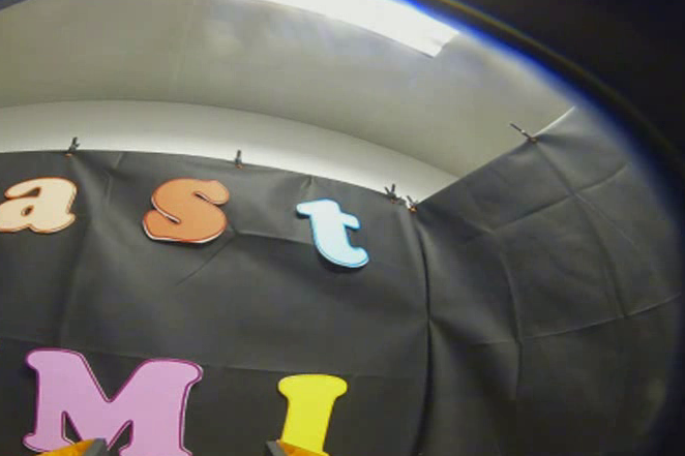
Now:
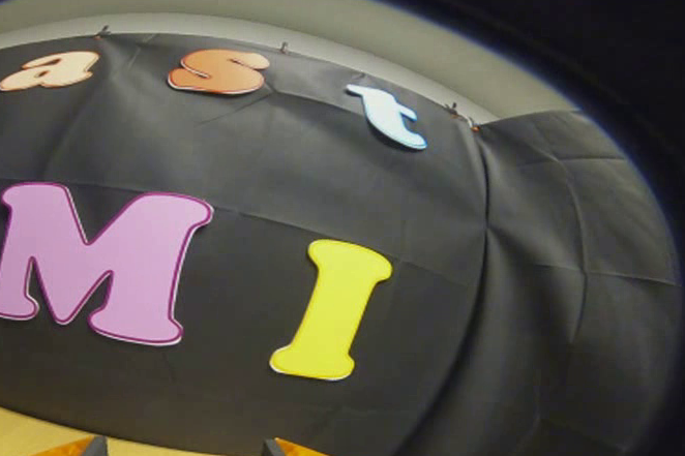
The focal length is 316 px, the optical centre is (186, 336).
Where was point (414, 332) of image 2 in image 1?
[377, 419]
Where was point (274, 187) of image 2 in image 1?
[246, 338]
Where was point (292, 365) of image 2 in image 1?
out of view
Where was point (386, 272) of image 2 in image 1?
[343, 388]
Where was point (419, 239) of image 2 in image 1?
[367, 354]
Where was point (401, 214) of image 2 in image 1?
[353, 329]
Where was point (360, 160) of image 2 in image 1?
[314, 292]
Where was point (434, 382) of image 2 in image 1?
[404, 448]
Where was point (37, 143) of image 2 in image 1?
[44, 304]
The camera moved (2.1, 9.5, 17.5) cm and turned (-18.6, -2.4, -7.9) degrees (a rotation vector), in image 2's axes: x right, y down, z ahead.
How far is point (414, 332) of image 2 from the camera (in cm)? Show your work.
In image 1: (377, 419)
Lens distortion: too large to triangulate
Estimated depth ≈ 50.3 cm
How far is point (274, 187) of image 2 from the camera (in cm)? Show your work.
In image 1: (246, 338)
Lens distortion: too large to triangulate
Estimated depth ≈ 44.5 cm
